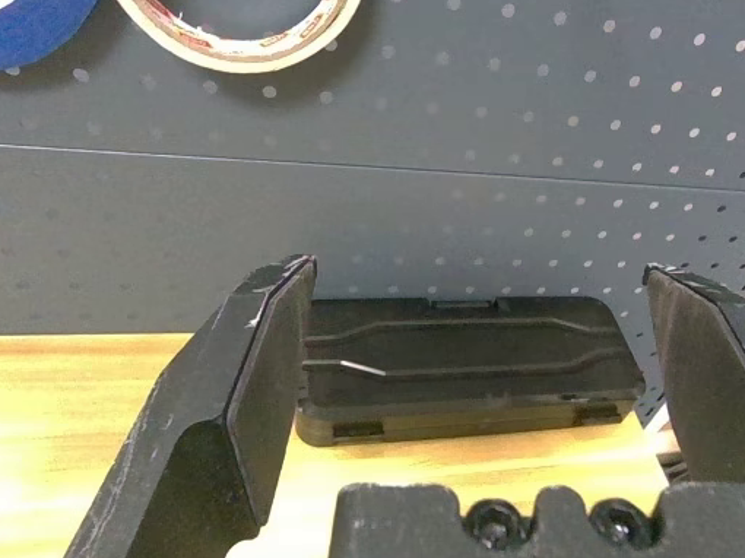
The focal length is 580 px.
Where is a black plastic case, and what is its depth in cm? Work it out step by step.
Position in the image: (395, 368)
Endpoints: (469, 303), (470, 434)
Apparent size = sqrt((470 - 469)**2 + (434 - 303)**2) = 131 px
Actual size ~ 8.0 cm
Depth = focal length * actual size / apparent size = 580 * 8.0 / 131 = 35.4 cm
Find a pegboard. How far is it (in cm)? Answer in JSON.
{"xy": [525, 123], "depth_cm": 29.4}
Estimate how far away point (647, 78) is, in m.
0.290
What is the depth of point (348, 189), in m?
0.301
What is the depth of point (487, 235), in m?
0.342
